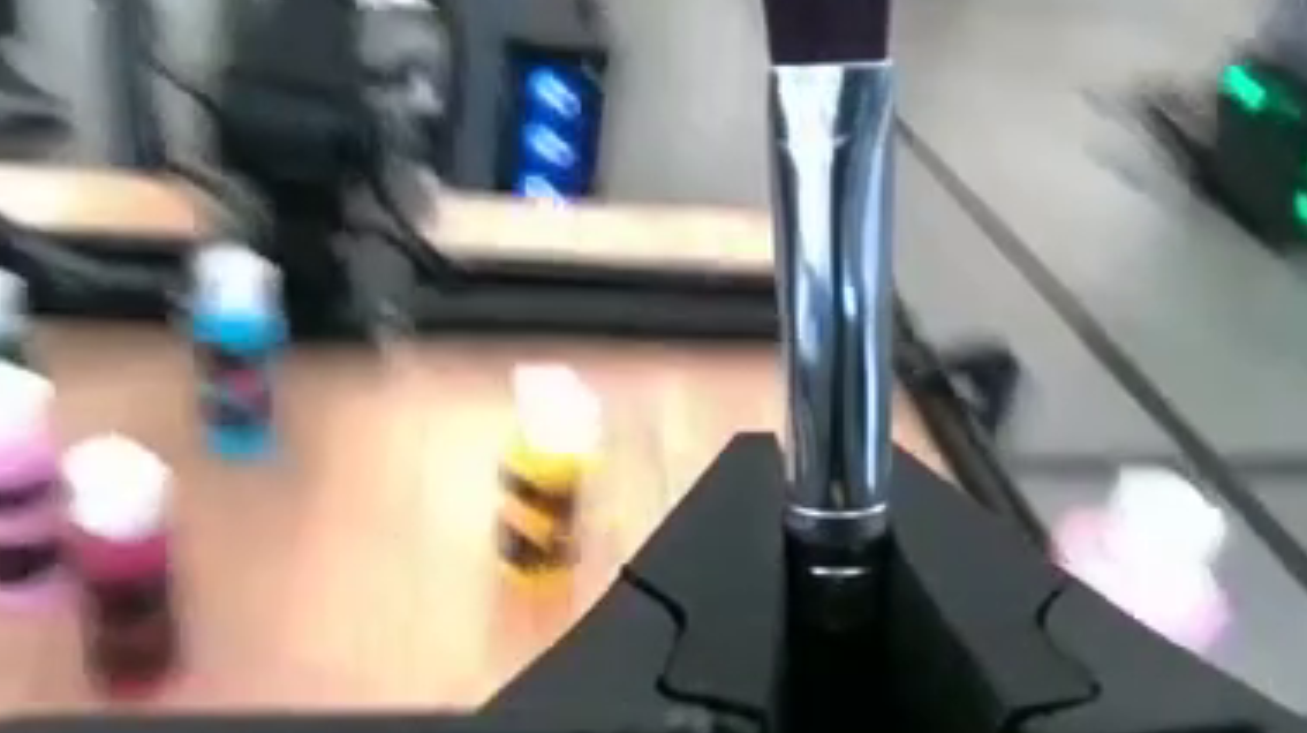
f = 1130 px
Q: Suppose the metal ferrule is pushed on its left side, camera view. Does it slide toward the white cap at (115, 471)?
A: no
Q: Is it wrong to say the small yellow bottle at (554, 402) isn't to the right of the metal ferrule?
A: no
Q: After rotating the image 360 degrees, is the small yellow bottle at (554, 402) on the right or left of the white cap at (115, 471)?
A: right
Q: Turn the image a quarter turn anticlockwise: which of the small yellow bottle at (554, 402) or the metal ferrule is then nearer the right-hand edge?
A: the small yellow bottle
